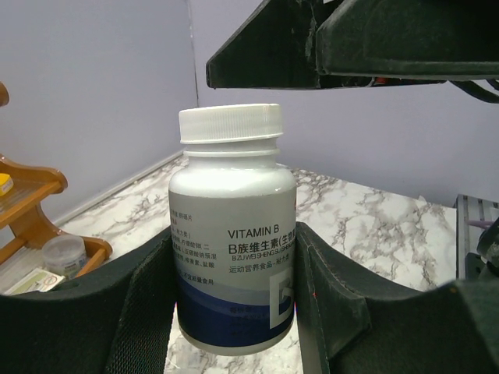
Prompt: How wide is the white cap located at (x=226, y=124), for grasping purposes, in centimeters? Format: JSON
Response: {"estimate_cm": 1.1}

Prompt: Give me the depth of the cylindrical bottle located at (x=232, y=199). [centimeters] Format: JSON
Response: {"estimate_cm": 9.8}

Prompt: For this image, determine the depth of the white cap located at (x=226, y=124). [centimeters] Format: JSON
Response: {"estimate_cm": 9.8}

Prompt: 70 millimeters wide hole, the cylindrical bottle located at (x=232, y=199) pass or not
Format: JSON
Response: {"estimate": true}

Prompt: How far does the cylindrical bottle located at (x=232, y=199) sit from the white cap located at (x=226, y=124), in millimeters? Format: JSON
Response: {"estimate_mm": 24}

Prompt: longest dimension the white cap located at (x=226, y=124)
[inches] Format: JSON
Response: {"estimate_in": 1.4}

